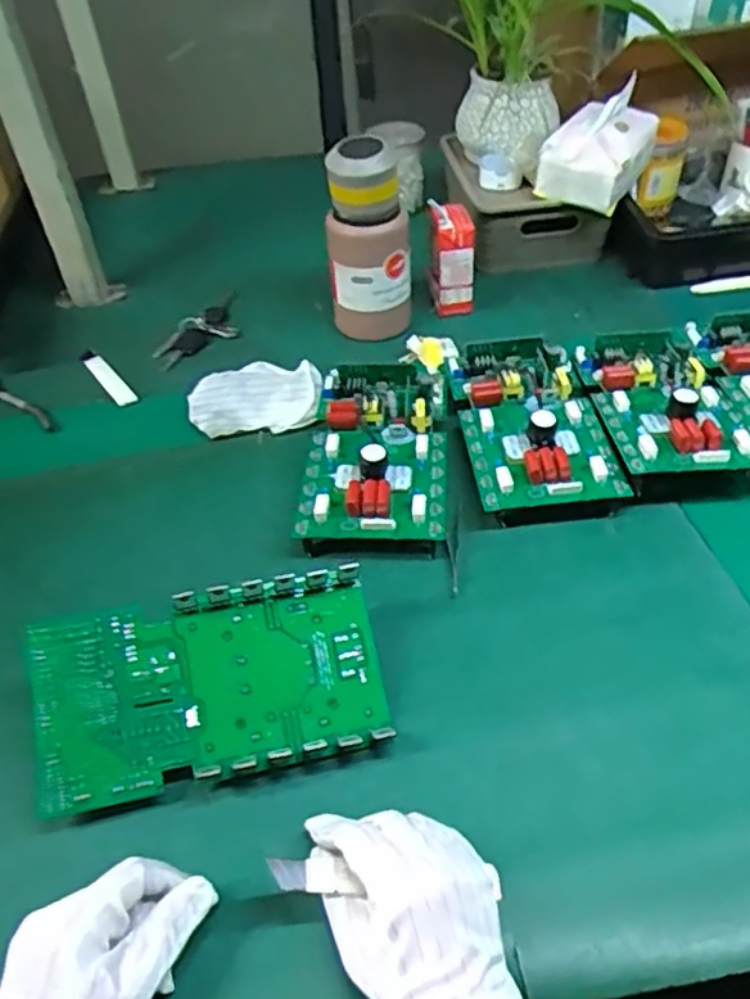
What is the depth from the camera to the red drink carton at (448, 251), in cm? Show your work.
Edges: (450, 202), (454, 316)
Physical size across the line of sight ≈ 13.1 cm
Size in the image = √((454 - 450)² + (316 - 202)²) = 114 px
Focal length ≈ 760 px
Depth = focal length · physical size / size in the image = 760 · 13.1 / 114 = 87.3 cm
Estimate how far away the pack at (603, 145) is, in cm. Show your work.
Edges: (635, 73), (540, 199)
Physical size across the line of sight ≈ 18.3 cm
Size in the image = √((635 - 540)² + (199 - 73)²) = 158 px
Depth = focal length · physical size / size in the image = 760 · 18.3 / 158 = 88.0 cm
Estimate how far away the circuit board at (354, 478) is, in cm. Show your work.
Edges: (376, 363), (376, 541)
Physical size across the line of sight ≈ 16.0 cm
Size in the image = 541 - 363 = 178 px
Depth = focal length · physical size / size in the image = 760 · 16.0 / 178 = 68.3 cm
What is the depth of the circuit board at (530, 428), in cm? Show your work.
Edges: (514, 338), (560, 505)
Physical size across the line of sight ≈ 15.9 cm
Size in the image = √((560 - 514)² + (505 - 338)²) = 173 px
Depth = focal length · physical size / size in the image = 760 · 15.9 / 173 = 69.8 cm
